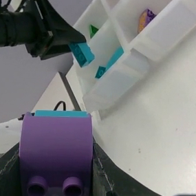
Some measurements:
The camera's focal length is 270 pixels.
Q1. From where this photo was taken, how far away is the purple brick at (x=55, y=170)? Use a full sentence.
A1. Seen from the camera, the purple brick at (x=55, y=170) lies at a depth of 4.5 in.

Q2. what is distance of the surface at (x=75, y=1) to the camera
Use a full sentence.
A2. The photo places the surface at (x=75, y=1) at a depth of 29.6 in.

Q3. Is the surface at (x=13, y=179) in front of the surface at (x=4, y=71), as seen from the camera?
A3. yes

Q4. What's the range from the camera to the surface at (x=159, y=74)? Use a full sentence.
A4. The depth at the surface at (x=159, y=74) is 21.1 in.

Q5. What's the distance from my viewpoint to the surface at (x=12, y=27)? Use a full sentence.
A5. The camera is separated from the surface at (x=12, y=27) by 17.3 in.

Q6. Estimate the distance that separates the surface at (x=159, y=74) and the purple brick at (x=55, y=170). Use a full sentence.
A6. The Euclidean distance from the surface at (x=159, y=74) to the purple brick at (x=55, y=170) measures 17.7 in.

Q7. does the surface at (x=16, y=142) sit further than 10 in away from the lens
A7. yes

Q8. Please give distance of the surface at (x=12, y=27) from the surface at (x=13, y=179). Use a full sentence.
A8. The segment joining the surface at (x=12, y=27) and the surface at (x=13, y=179) has a length of 15.2 in.

